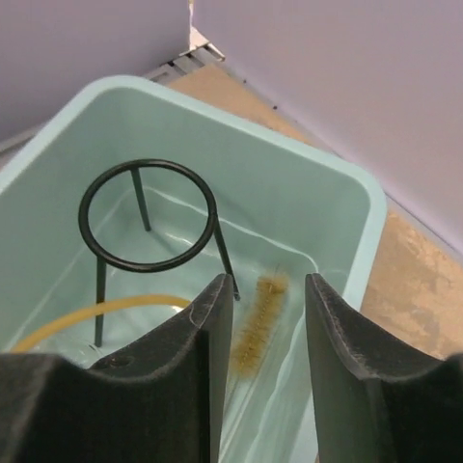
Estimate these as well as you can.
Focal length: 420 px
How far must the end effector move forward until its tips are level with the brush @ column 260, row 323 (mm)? Approximately 81 mm.
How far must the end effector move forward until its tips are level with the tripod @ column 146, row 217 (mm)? Approximately 152 mm.
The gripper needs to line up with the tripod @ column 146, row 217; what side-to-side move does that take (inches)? Something like 4.1 in left.
